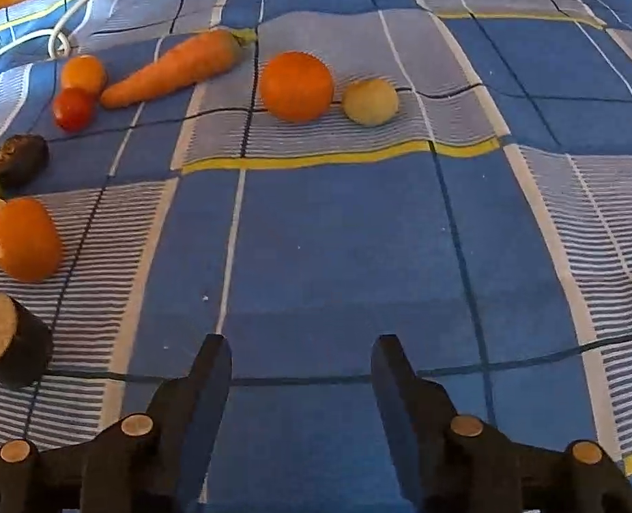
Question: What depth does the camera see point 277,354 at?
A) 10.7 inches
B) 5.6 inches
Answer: B

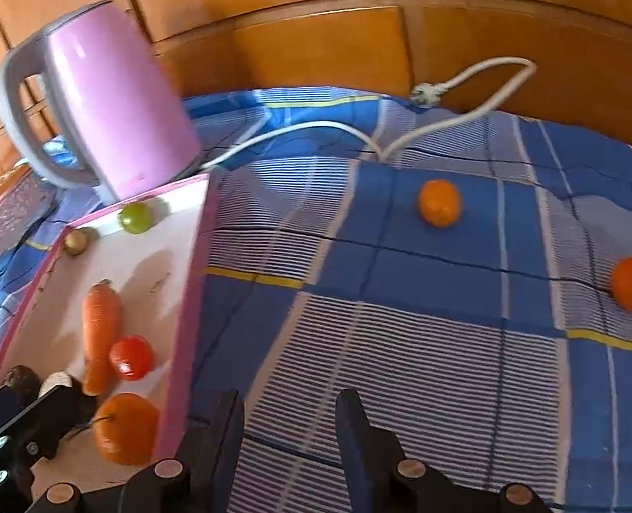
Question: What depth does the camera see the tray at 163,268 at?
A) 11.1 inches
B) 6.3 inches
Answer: A

